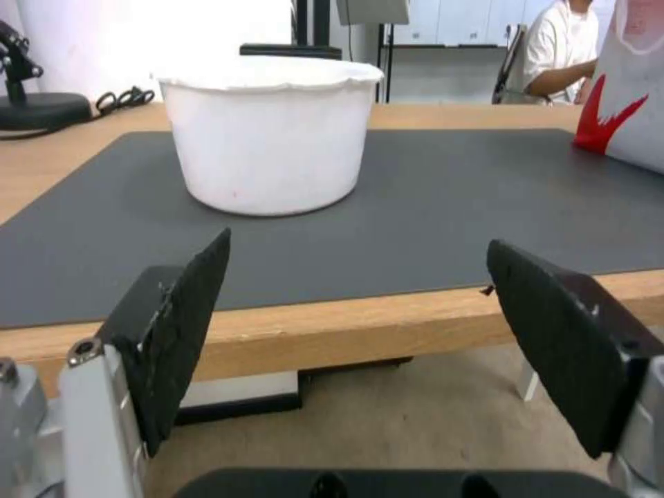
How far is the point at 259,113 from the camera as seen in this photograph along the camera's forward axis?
0.271m

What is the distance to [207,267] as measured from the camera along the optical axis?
11.1cm

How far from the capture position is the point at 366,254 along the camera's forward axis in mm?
281

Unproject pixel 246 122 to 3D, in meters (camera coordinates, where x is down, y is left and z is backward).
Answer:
(-0.078, 0.069, -0.273)

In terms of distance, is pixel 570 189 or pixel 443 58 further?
pixel 443 58

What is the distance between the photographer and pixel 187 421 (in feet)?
3.540

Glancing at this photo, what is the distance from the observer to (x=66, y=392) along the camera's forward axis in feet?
0.229

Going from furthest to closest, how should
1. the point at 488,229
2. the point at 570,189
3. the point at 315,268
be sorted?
the point at 570,189 → the point at 488,229 → the point at 315,268

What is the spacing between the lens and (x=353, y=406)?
3.770 ft

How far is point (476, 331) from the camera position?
0.809 feet

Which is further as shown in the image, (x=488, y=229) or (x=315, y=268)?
(x=488, y=229)

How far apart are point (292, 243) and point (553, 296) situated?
0.221m

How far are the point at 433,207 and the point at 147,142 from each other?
0.420 m

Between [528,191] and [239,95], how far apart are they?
1.101 ft

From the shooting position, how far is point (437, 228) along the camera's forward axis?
320mm

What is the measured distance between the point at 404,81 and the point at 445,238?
9.546ft

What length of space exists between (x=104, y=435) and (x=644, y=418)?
0.357ft

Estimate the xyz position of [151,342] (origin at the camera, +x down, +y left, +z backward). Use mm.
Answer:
(17, 45, -83)

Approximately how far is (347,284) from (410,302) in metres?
0.047

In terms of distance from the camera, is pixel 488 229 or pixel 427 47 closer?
pixel 488 229

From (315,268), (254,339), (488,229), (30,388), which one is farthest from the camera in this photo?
(488,229)

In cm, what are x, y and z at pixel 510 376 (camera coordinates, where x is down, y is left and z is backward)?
(36.3, -68.3, -127.0)

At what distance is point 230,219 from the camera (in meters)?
0.319
